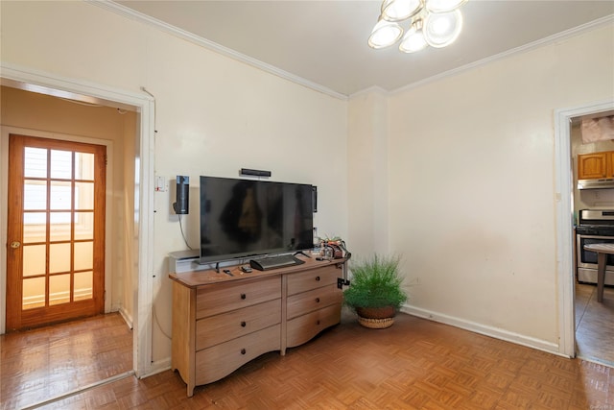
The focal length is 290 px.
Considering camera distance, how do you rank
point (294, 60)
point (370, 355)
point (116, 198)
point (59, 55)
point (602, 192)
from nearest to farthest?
point (59, 55)
point (370, 355)
point (294, 60)
point (116, 198)
point (602, 192)

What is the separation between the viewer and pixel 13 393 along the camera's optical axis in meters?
2.03

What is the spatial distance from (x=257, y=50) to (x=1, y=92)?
2749 mm

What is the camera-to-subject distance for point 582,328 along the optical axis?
3.08 metres

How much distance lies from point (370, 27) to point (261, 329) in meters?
2.71

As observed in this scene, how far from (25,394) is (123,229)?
196 centimetres

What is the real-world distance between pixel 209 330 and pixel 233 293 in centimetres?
30

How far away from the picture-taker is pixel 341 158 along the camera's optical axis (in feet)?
12.9

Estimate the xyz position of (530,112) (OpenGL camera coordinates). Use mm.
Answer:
(2132, 880, -2760)

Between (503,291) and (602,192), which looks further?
(602,192)

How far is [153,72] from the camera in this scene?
2.39m

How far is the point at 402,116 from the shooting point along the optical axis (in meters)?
3.73

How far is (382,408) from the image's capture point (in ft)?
6.16

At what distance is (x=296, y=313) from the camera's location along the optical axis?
8.67ft

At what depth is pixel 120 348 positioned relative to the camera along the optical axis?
8.97 feet

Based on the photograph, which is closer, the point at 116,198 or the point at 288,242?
the point at 288,242

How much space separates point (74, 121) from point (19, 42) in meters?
1.78

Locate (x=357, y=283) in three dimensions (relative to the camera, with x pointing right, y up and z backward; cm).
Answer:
(57, -88, -324)

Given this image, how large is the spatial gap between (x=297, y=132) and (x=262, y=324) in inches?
85.2

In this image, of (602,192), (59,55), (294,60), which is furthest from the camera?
(602,192)

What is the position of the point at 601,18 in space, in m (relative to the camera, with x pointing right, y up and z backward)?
(2.40, 1.52, -2.36)

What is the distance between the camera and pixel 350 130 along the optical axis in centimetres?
399

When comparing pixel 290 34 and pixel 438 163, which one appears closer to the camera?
pixel 290 34
